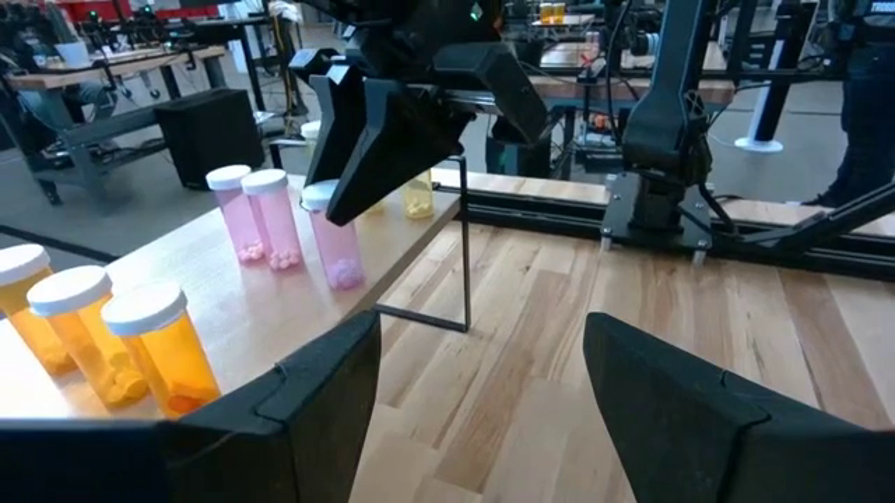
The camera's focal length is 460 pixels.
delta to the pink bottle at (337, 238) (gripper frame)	Left: 7.5 cm, down: 2.3 cm, forward: 14.9 cm.
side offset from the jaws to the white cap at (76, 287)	Left: 16.0 cm.
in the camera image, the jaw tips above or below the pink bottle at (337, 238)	Below.
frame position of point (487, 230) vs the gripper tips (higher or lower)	Higher.
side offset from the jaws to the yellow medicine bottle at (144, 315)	Left: 11.8 cm.
